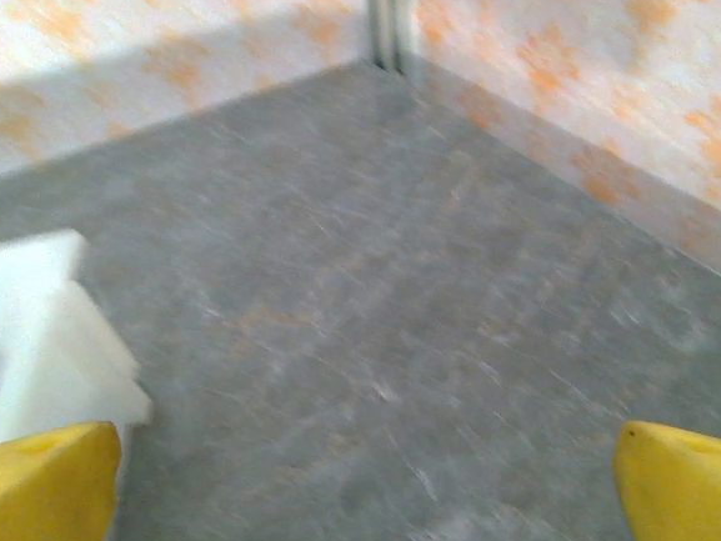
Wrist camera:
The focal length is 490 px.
**What's the range from the camera to the spot at x=53, y=70, in inches? Return JSON.**
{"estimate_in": 15.5}

**What depth would a depth sensor at the camera report for the spot at x=576, y=109, in inches? Return JSON.**
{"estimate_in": 13.3}

**Depth to the spot at x=150, y=365, please. Answer in inches. Return JSON.**
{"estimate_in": 9.1}

**Report the point-to-point distance between the spot at x=150, y=365 and the spot at x=634, y=119. Answer in inches. Return JSON.**
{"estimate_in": 12.3}

**depth from camera for the spot at x=194, y=482
Answer in inches. Return JSON.**
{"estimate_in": 7.4}

**Distance from the spot at x=510, y=442 to the spot at x=367, y=362, in inches? Return JSON.**
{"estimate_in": 2.7}

**Can you estimate how far the spot at x=576, y=109 is from the spot at x=194, y=482, in inches? Return JSON.**
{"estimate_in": 12.9}

